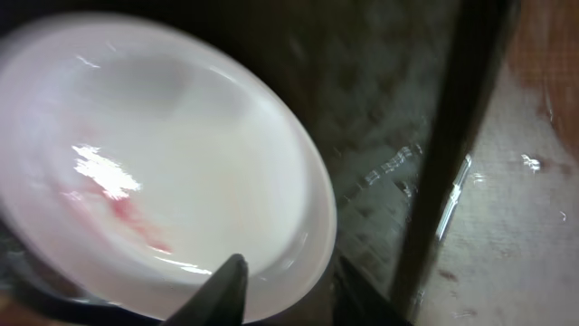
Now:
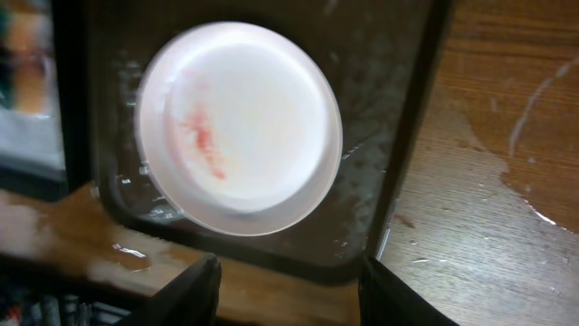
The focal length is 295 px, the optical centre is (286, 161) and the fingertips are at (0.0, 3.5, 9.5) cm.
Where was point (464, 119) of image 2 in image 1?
[546, 123]
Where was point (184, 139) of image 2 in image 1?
[92, 208]
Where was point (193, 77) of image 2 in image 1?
[70, 121]
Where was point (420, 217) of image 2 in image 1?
[467, 268]
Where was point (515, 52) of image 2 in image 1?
out of view
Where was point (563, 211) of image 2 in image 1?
out of view
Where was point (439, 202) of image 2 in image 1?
[495, 247]
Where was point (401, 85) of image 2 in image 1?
[428, 81]
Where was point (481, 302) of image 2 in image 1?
out of view
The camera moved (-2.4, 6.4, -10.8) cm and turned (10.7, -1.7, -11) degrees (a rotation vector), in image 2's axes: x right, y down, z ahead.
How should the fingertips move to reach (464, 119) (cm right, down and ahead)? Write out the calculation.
In image 1: (546, 123)
Lens distortion: small
Without the rotation = (546, 123) rotated by (-10.7, 1.7, 11) degrees = (562, 231)
Disparity in y = 231 - 119 = 112 px
Pixels from centre = 231 - 161 = 70 px
Depth = (focal length * move down - pixels from centre * move ahead) / disparity = (295 * 6.4 - 70 * (-10.8)) / 112 = (1888 - (-756)) / 112 = 2644 / 112 = 23.6 cm
Right of the camera = (x - centre x) * depth / focal length = (464 - 286) * 23.6 / 295 = 14.2 cm
Down from the camera = (y - centre y) * depth / focal length = (119 - 161) * 23.6 / 295 = -3.4 cm
From the fingertips = (right, down, depth) - fingertips = (14.2, -3.4, 23.6) - (0.0, 3.5, 9.5) = (14.2, -6.9, 14.1) cm
Would the fingertips close on that exact spot? no
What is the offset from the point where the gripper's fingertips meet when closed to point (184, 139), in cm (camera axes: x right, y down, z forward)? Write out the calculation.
In image 1: (92, 208)
Lens distortion: small
Without the rotation = (92, 208) rotated by (-10.7, 1.7, 11) degrees = (87, 226)
Disparity in x = 87 - 184 = -97 px
Pixels from centre = 87 - 286 = -199 px
Depth = (focal length * move right - pixels from centre * move ahead) / disparity = (295 * (-2.4) - (-199) * (-10.8)) / (-97) = (-708 - 2149.2) / (-97) = -2857.2 / (-97) = 29.5 cm
Right of the camera = (x - centre x) * depth / focal length = (184 - 286) * 29.5 / 295 = -10.2 cm
Down from the camera = (y - centre y) * depth / focal length = (139 - 161) * 29.5 / 295 = -2.2 cm
From the fingertips = (right, down, depth) - fingertips = (-10.2, -2.2, 29.5) - (0.0, 3.5, 9.5) = (-10.2, -5.7, 20.0) cm
Would the fingertips close on that exact spot? no
